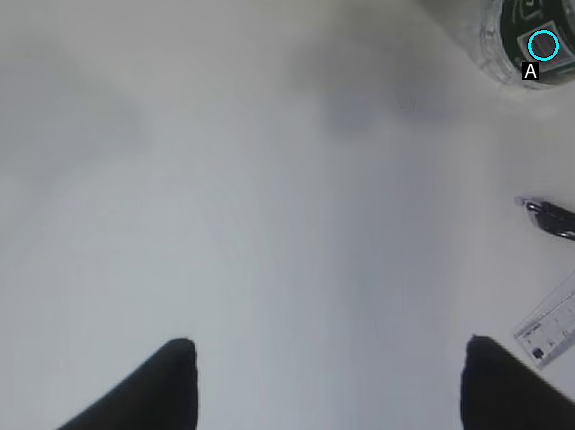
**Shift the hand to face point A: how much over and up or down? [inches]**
right 3.9 inches, up 2.5 inches

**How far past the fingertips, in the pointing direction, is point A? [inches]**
6.4 inches

